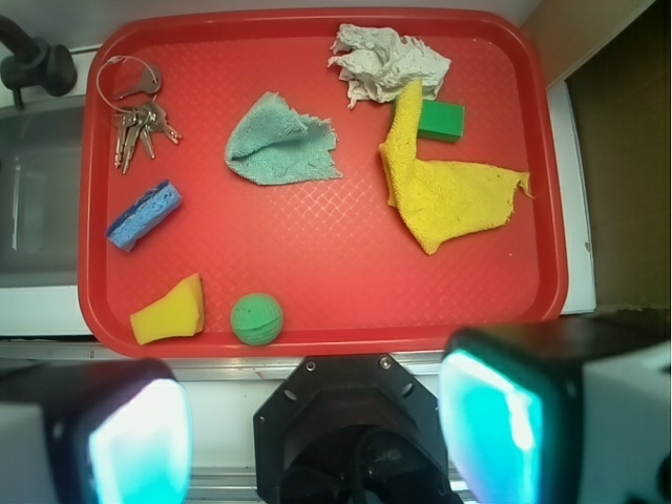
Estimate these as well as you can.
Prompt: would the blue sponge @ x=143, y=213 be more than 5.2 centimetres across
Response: No.

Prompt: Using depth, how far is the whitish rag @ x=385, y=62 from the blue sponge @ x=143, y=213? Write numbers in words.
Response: Twenty-four centimetres.

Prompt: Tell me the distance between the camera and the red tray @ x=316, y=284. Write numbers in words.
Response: Twenty-nine centimetres.

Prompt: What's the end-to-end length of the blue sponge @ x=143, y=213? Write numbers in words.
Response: Seven centimetres.

